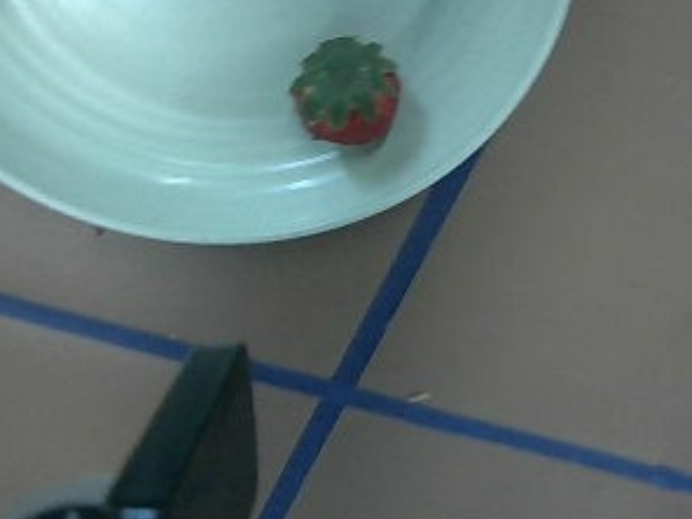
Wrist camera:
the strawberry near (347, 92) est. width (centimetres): 3.1
